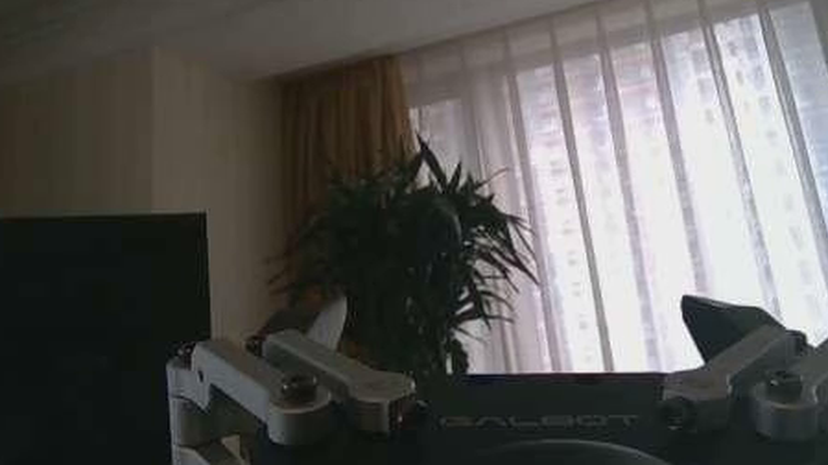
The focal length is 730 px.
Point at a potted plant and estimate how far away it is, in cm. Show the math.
Position in the image: (410, 255)
Endpoints: (327, 194), (491, 322)
Apparent span = √((491 - 327)² + (322 - 194)²) = 208 px
Actual span ≈ 58.7 cm
Distance = focal length · actual span / apparent span = 730 · 58.7 / 208 = 206.0 cm
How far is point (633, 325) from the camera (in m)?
2.522
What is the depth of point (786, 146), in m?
2.482
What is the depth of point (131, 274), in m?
1.981
